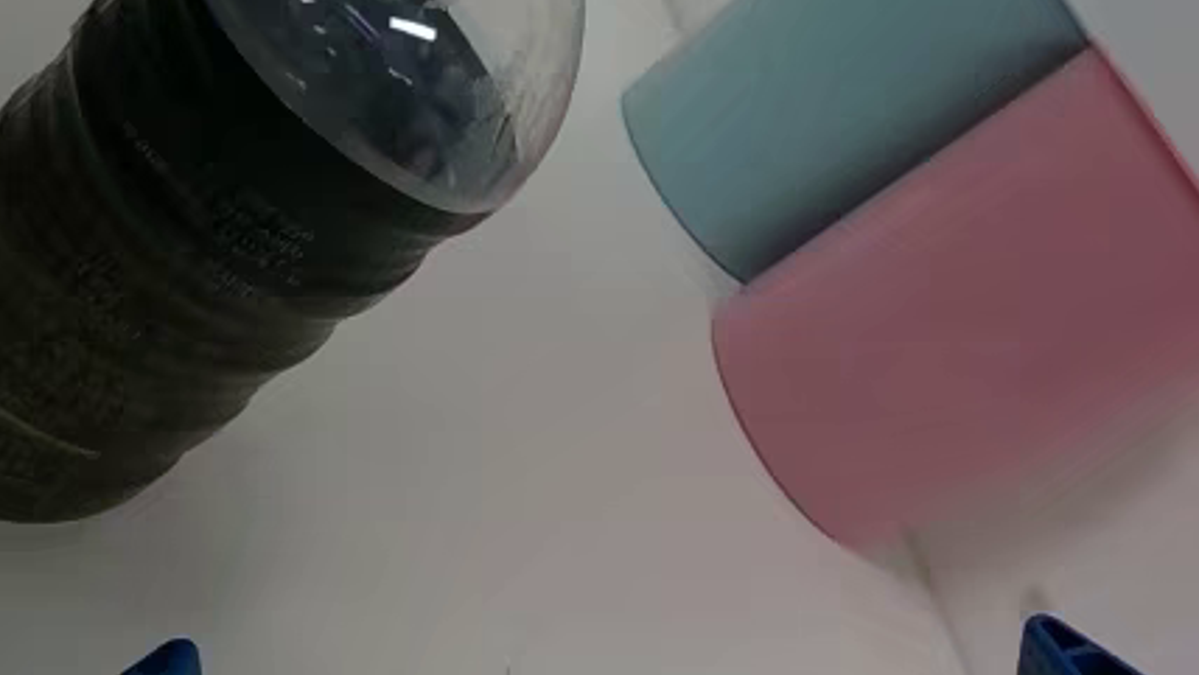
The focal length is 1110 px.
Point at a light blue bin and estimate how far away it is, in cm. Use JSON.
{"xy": [923, 9], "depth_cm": 53.4}
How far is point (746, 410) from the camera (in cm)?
53.1
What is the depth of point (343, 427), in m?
0.31
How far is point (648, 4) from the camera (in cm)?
79.2
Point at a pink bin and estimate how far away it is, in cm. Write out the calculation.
Location: (1065, 259)
Endpoints: (771, 469), (1198, 185)
Span in pixels = sqrt((1198 - 771)^2 + (469 - 185)^2) = 513 px
Actual span ≈ 21.9 cm
Distance = focal length * actual span / span in pixels = 1110 * 21.9 / 513 = 47.4 cm
